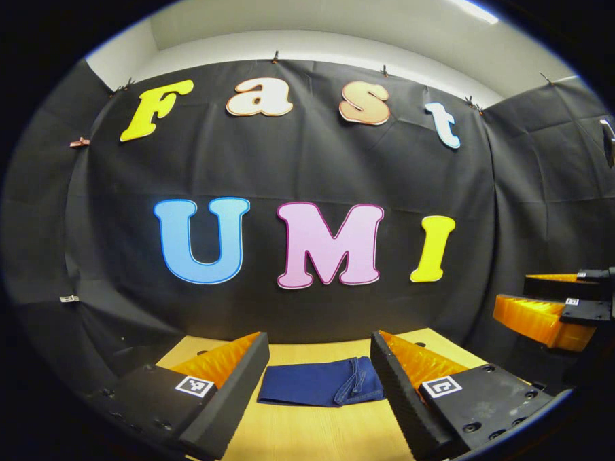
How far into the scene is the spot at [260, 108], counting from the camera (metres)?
0.581 metres
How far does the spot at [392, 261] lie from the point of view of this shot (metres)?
0.726 metres
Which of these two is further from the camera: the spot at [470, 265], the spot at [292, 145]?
the spot at [470, 265]
